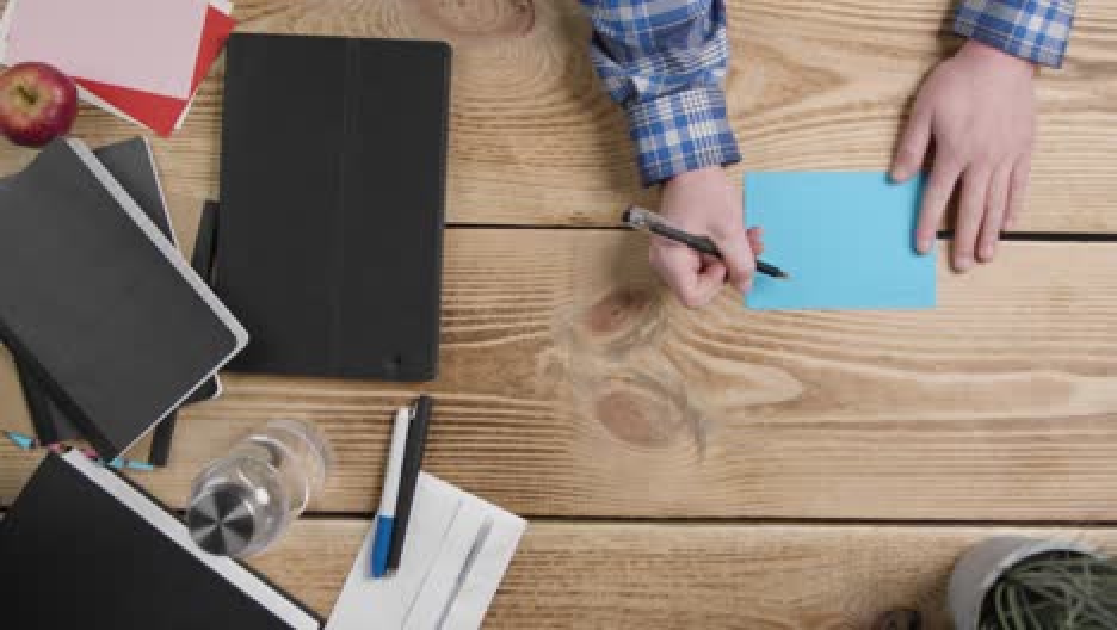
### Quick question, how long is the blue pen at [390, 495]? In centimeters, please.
Approximately 12.9 cm.

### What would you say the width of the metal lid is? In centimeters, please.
Approximately 4.8 cm.

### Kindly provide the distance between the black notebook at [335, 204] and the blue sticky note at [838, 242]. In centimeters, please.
Approximately 38.9 cm.

